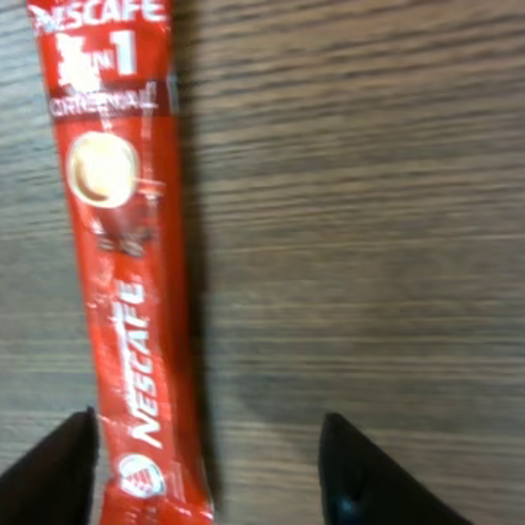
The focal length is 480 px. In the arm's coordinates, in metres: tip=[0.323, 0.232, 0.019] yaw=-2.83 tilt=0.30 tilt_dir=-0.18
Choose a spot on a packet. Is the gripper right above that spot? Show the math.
Packet: pixel (104, 37)
Spot straight below the gripper: (238, 364)
Gap right in the picture ≈ -0.025 m
Gap up in the picture ≈ 0.076 m
Picture right, in the arm's axes = (cos(yaw), sin(yaw)) = (cos(-2.83), sin(-2.83)) = (-0.952, -0.307)
Picture up, in the arm's axes = (-sin(yaw), cos(yaw)) = (0.307, -0.952)
Move = gap right × picture right + gap up × picture up = -0.025 × (-0.952, -0.307) + 0.076 × (0.307, -0.952) = (0.047, -0.065) m
New position = tip + move = (0.323, 0.232) + (0.047, -0.065) = (0.370, 0.167) m
Distance to move = √(0.047² + (-0.065)²) = 0.080 m
Lined up (within 0.02 m)? 0.080 ≥ 0.02, so no
